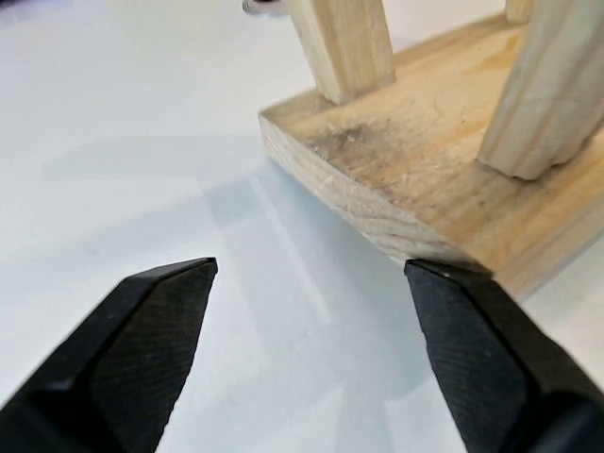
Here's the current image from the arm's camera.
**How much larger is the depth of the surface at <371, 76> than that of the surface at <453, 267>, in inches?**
2.4 in

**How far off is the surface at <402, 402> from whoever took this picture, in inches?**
4.4 in

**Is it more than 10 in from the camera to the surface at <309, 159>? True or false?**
false

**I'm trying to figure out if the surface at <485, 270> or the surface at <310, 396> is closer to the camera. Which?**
the surface at <485, 270>

